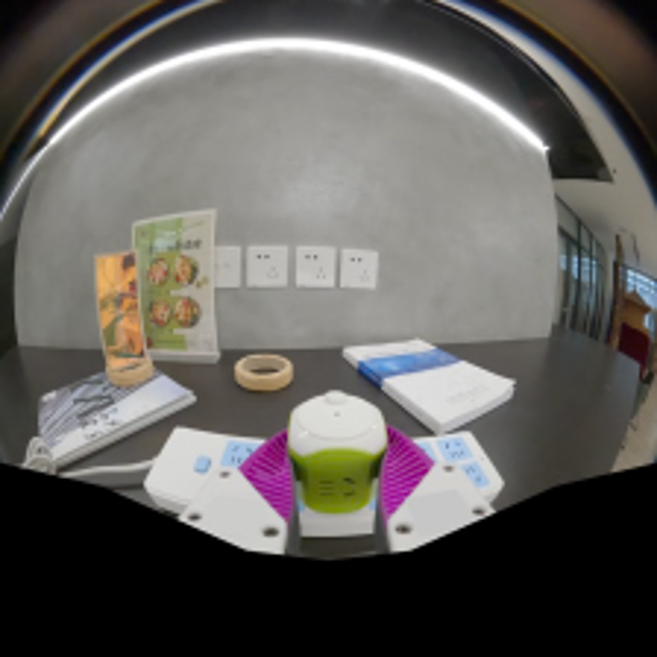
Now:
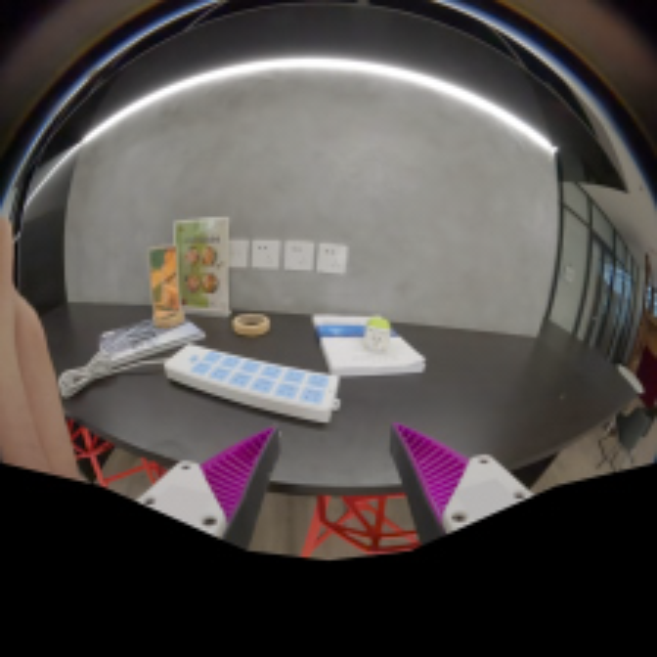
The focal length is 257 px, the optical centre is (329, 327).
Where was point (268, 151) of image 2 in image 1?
[262, 139]
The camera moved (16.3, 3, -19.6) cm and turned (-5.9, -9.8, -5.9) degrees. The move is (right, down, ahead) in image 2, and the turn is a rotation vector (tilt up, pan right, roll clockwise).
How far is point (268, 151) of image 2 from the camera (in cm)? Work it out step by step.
Match in image 1: (262, 139)
Lens distortion: too large to triangulate
Depth ≈ 66.1 cm
